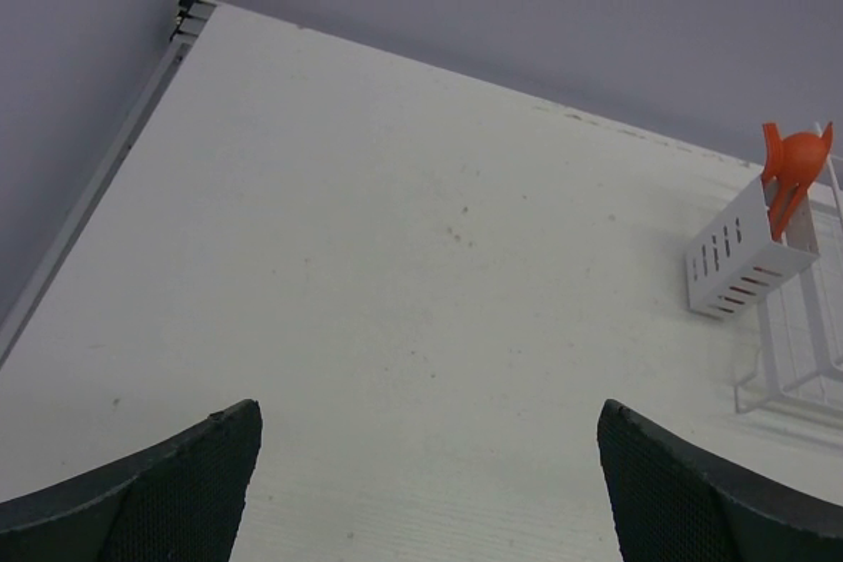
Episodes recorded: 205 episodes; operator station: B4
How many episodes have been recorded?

205 episodes

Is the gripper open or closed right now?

The gripper is open, with a wide gap between its two fingers.

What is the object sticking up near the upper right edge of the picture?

It is an orange, utensil-like object with a rounded middle and several prongs.

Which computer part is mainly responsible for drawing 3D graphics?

The graphics card (GPU)

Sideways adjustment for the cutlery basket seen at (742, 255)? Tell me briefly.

26.5 cm right or so.

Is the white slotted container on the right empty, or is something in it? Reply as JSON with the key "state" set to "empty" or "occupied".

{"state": "occupied"}

